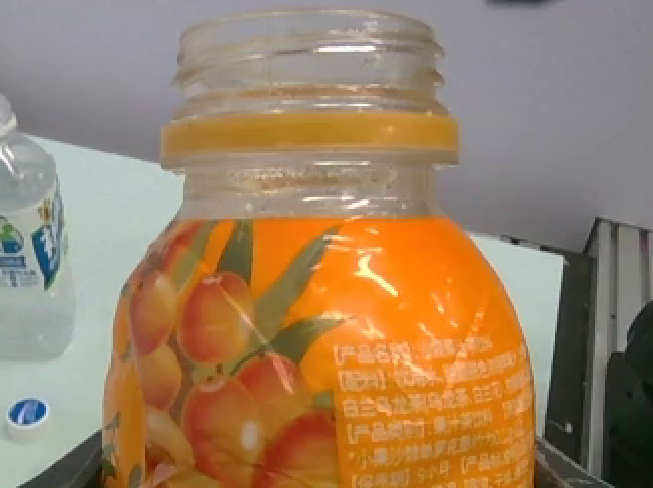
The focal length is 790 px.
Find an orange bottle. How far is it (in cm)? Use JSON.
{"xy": [318, 404], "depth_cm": 9.2}
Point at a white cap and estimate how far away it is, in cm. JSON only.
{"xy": [29, 414], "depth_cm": 54.0}
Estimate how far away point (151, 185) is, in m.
0.785
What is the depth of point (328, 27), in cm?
10.2
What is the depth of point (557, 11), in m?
0.683
